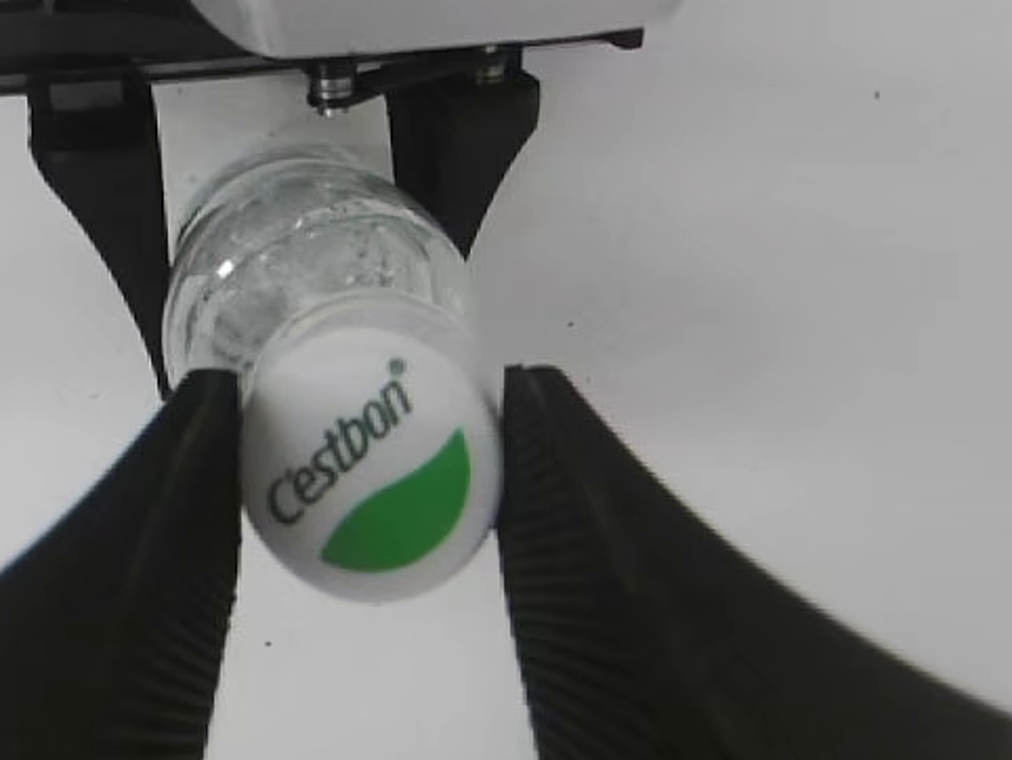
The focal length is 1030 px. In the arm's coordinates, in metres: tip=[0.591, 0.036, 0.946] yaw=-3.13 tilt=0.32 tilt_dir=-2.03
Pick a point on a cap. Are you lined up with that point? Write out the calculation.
Cap: at (370, 481)
Going straight down, the gripper lands at: (375, 448)
Gap right in the image: about -0.001 m
Gap up in the image: about -0.001 m
Image right, in the arm's axes = (cos(yaw), sin(yaw)) = (cos(-3.13), sin(-3.13)) = (-1.000, -0.012)
Image up, in the arm's axes = (-sin(yaw), cos(yaw)) = (0.012, -1.000)
Move = gap right * image right + gap up * image up = -0.001 * (-1.000, -0.012) + (-0.001) * (0.012, -1.000) = (0.001, 0.001) m
New position = tip + move = (0.591, 0.036) + (0.001, 0.001) = (0.592, 0.037) m
Length of the move = sqrt(0.001^2 + 0.001^2) = 0.001 m
Lined up (within 0.02 m)? 0.001 < 0.02, so yes
